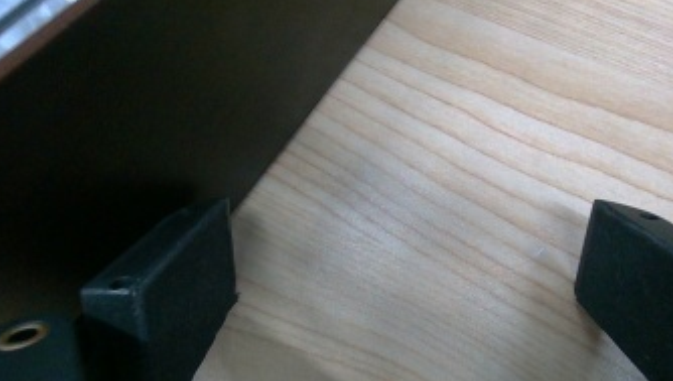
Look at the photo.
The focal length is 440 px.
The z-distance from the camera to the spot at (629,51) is 13.2 cm.
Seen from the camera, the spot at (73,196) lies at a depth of 6.7 cm.
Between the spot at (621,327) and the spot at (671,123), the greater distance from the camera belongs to the spot at (671,123).
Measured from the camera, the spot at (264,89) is 9.9 cm away.
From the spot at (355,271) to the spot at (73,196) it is 5.9 cm.
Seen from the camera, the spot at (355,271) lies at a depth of 10.3 cm.
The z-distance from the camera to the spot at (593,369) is 8.8 cm.
